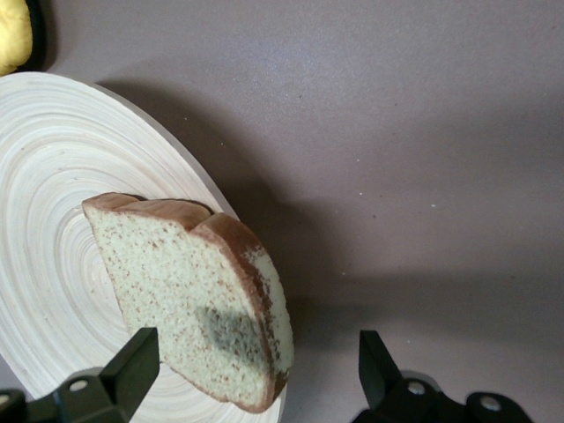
Prompt: In the photo, does the bread at (189, 295) appear to the left of the hand? Format: JSON
Response: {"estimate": true}

Prompt: In the eye-in-hand camera, how far vertically is the bread at (189, 295) from the gripper's approach line? Give it in mm. Roughly is fine. Format: JSON Count up as positive.
Response: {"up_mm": 20}

Prompt: Check: the plate at (53, 221) lies to the left of the end effector? Format: JSON
Response: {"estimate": true}

Prompt: what depth is the bread at (189, 295) at
Give it in mm. Roughly is fine. Format: JSON
Response: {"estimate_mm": 165}

Prompt: would 150mm of forward travel leave the gripper short of the plate at (53, 221)
Format: JSON
Response: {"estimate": false}

